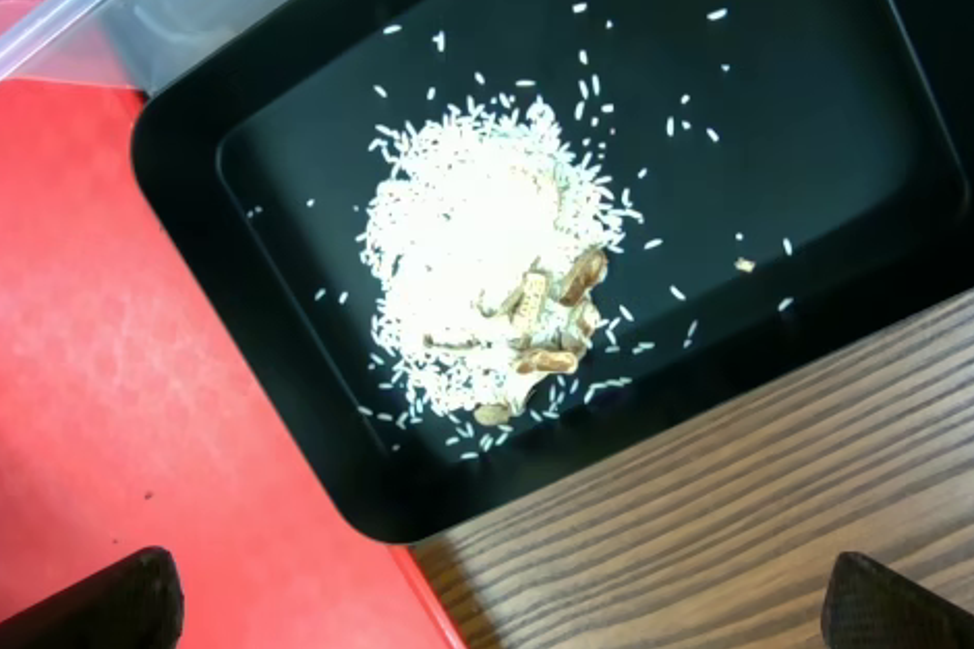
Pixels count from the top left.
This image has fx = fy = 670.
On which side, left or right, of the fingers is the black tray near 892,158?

From what I can see, right.

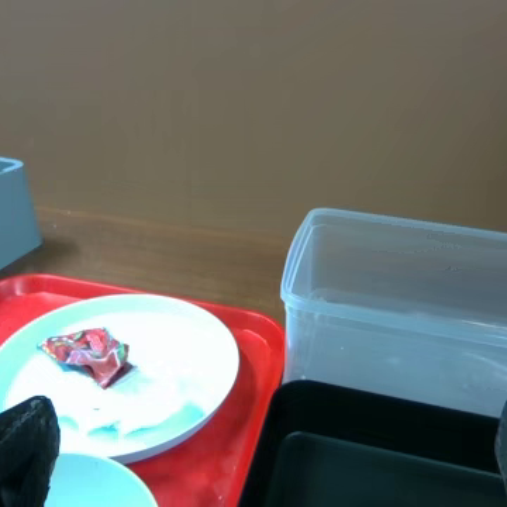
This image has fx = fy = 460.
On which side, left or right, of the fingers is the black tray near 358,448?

From what I can see, right.

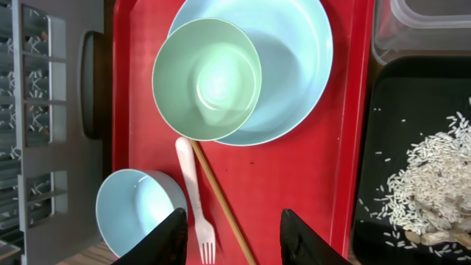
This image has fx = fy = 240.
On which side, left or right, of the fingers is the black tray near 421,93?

From what I can see, right.

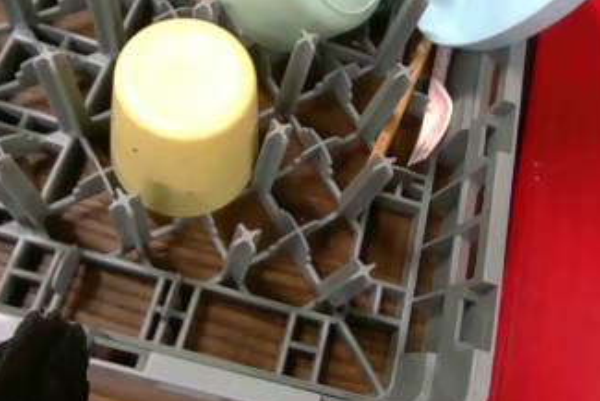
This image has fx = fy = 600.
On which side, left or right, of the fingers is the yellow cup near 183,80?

From what I can see, left.

